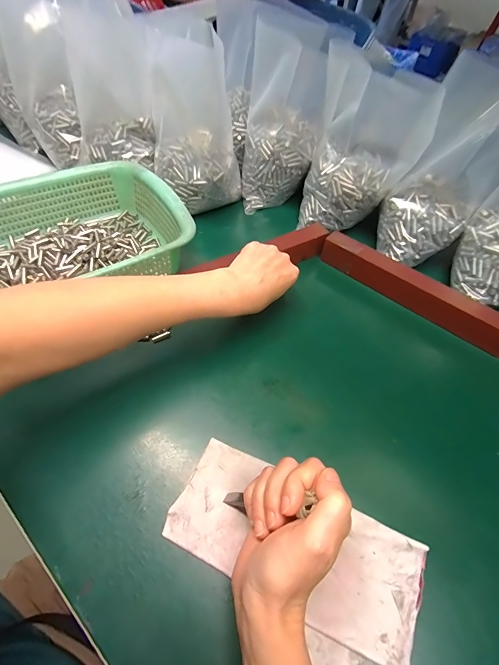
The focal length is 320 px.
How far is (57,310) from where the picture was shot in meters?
0.23

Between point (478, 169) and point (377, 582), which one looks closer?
point (377, 582)

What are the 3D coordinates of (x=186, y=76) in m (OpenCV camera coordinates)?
(-0.082, -0.334, 0.423)

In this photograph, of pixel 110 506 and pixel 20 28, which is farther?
pixel 20 28

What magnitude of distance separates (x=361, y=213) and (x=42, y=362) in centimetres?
43.5

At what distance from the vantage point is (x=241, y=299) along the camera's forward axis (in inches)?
12.66

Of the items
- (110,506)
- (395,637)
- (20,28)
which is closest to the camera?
(395,637)

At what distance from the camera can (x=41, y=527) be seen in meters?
0.26

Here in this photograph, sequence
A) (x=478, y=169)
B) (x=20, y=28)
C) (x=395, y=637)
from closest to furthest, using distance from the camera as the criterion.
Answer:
(x=395, y=637), (x=478, y=169), (x=20, y=28)

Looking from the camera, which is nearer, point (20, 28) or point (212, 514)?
point (212, 514)

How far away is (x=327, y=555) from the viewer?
0.18 meters

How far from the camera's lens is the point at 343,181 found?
0.44 meters

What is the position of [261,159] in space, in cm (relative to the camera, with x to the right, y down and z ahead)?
(1.9, -26.2, 48.9)

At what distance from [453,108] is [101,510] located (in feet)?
1.76

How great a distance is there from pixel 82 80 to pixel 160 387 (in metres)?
0.47

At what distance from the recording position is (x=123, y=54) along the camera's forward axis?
435 millimetres

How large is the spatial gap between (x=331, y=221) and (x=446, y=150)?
15.8cm

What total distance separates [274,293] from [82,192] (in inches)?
12.82

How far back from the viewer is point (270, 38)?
1.329 ft

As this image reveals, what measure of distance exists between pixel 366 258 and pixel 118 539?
1.321 ft

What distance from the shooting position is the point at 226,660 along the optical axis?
0.724 feet

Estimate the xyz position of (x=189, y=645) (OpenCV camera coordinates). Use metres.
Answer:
(-0.041, 0.216, 0.224)

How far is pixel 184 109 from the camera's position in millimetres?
463
